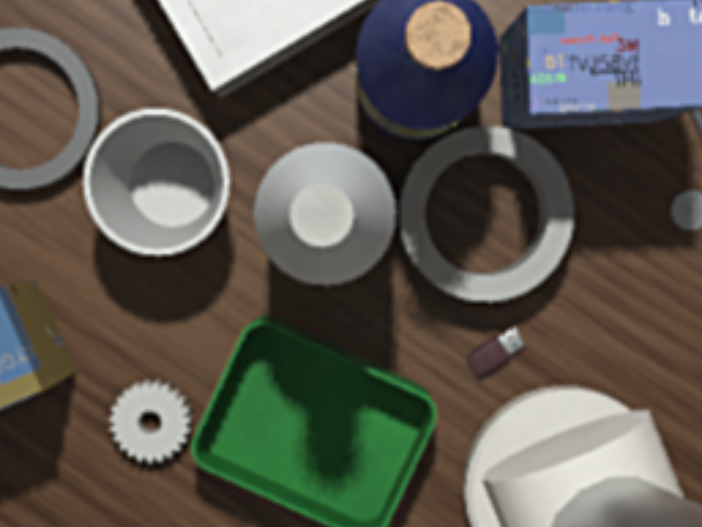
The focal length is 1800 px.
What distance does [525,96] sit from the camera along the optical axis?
99.9cm

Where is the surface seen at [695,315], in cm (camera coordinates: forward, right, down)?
(116.1, 22.2, 3.4)

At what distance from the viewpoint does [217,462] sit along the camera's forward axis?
1.13 m

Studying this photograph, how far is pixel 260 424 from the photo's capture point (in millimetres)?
1160

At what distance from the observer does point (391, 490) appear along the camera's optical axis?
1.16 m

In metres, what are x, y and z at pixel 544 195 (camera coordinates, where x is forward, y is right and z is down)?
(1.114, 0.119, -0.042)

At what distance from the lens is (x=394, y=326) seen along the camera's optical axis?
3.810 feet

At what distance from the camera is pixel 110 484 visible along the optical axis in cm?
116.4

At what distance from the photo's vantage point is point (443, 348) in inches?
45.74

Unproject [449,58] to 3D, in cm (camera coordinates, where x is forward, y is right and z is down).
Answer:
(85.6, 4.6, -9.6)

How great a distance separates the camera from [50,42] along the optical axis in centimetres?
113.2

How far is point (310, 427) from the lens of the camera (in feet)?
3.81
